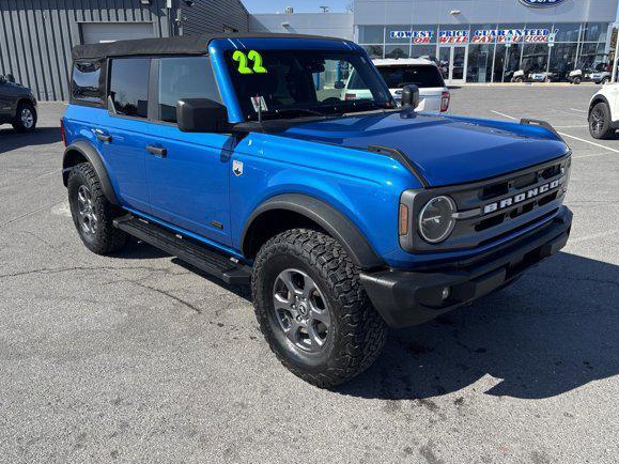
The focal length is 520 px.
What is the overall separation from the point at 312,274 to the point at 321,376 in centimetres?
61

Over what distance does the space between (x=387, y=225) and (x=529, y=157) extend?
3.55 feet

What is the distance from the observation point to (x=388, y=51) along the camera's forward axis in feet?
116

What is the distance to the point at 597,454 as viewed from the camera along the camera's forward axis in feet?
8.19

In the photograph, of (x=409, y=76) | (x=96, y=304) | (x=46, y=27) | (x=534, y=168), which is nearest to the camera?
(x=534, y=168)

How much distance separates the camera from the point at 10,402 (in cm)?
297

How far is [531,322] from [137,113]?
3.49 meters

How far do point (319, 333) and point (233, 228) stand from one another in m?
0.91

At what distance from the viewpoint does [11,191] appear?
7.93 meters

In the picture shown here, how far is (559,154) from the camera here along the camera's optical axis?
327 centimetres

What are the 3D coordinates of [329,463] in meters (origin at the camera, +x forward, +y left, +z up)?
(2.49, -0.10, -1.10)

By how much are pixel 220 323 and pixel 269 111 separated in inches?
61.3

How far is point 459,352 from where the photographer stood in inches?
135

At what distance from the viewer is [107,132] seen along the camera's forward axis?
4.60 metres

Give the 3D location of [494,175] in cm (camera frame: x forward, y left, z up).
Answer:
(275, -98, 30)

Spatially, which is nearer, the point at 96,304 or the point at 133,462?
the point at 133,462

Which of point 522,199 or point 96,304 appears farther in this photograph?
point 96,304

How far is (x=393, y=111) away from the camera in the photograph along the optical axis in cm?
409

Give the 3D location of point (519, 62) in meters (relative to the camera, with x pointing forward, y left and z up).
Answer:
(35.43, -14.32, 11.58)

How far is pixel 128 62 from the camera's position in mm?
4485

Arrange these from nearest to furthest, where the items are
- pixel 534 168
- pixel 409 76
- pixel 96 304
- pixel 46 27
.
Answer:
pixel 534 168, pixel 96 304, pixel 409 76, pixel 46 27

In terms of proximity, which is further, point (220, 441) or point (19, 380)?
point (19, 380)

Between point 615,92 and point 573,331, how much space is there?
30.3ft
